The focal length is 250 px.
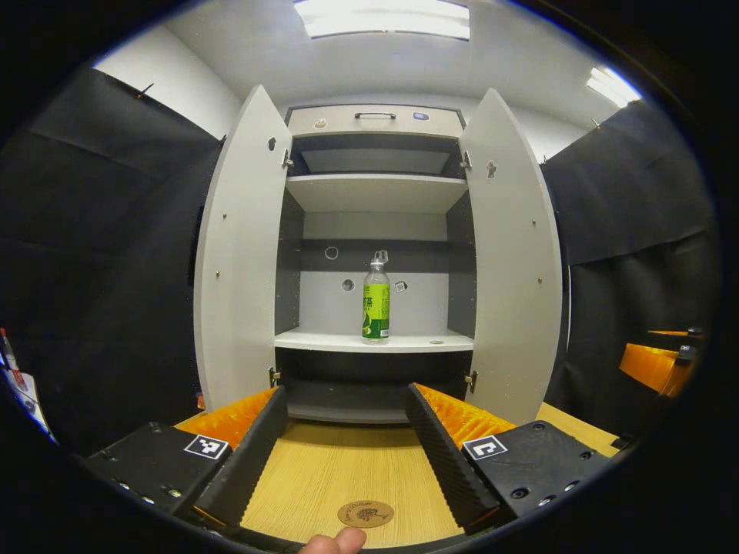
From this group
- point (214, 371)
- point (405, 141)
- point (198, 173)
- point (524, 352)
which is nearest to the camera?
point (214, 371)

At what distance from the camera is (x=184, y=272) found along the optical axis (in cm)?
83.8

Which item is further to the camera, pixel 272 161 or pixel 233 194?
pixel 272 161

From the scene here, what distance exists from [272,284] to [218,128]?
210.2 cm

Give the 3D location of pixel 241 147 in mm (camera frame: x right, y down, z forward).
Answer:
(-205, -246, 313)

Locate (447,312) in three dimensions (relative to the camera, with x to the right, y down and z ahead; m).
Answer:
(0.252, 0.129, 0.755)

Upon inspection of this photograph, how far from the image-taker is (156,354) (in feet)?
2.103

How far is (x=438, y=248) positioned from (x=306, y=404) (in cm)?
64.1

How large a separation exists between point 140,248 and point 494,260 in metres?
1.092

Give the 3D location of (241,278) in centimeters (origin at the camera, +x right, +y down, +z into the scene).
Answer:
(-20.4, 0.2, 35.5)

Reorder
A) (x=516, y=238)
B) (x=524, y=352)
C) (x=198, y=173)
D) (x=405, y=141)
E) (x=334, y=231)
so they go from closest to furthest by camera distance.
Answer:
(x=524, y=352) → (x=516, y=238) → (x=405, y=141) → (x=334, y=231) → (x=198, y=173)

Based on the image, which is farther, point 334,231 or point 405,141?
point 334,231

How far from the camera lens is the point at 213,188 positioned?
0.266 metres

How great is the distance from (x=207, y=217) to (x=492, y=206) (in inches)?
18.90

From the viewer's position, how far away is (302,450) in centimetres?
43.7

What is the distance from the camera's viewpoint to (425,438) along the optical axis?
0.330 feet

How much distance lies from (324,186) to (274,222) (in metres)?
0.193

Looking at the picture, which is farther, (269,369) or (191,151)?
(191,151)

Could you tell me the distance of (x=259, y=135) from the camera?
14.55 inches

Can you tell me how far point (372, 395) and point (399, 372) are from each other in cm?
13.9

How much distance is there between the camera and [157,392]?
1.946 ft

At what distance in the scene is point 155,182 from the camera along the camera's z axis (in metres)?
0.631

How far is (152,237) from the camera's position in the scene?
0.658 metres
